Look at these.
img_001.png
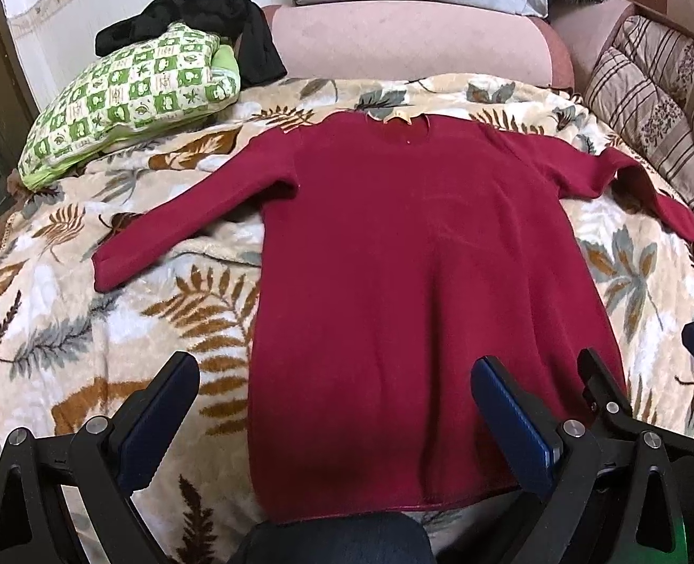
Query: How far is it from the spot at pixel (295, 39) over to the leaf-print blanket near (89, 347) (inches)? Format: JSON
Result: {"answer_in": 24.4}
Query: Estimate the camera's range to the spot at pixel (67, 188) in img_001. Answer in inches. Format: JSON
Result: {"answer_in": 16.9}
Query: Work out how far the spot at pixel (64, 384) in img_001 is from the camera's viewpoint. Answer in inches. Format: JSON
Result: {"answer_in": 8.6}
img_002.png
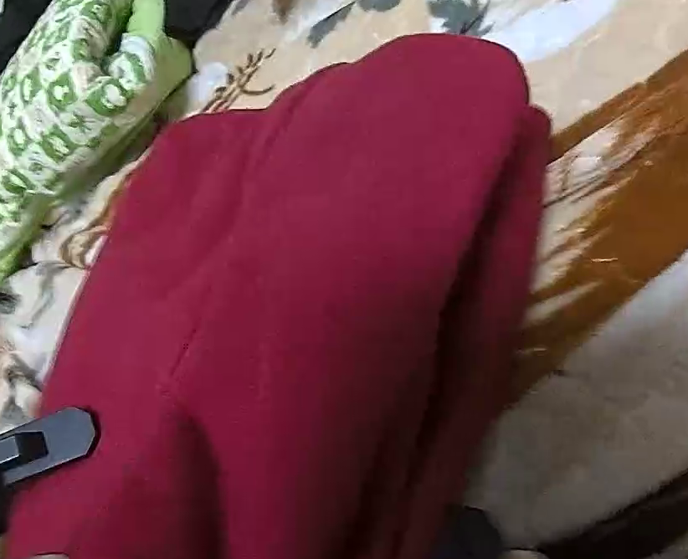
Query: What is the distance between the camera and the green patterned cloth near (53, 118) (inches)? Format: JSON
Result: {"answer_in": 17.1}
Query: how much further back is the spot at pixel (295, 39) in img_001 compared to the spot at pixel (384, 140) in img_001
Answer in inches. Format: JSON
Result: {"answer_in": 3.4}
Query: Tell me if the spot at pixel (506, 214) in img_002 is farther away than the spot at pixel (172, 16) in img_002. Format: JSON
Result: {"answer": false}
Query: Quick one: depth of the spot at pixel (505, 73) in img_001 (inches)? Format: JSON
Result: {"answer_in": 20.8}
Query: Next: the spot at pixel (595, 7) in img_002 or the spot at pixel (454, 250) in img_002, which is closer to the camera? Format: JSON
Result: {"answer": "spot at pixel (454, 250) in img_002"}
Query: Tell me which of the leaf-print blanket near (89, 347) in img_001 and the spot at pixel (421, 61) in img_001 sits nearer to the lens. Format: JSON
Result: {"answer": "leaf-print blanket near (89, 347) in img_001"}
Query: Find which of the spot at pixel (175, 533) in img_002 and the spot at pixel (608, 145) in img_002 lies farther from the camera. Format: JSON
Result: {"answer": "spot at pixel (608, 145) in img_002"}
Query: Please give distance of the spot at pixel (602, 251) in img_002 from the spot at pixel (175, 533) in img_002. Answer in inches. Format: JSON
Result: {"answer_in": 4.4}
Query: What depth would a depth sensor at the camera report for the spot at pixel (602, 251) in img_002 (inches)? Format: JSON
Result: {"answer_in": 4.6}
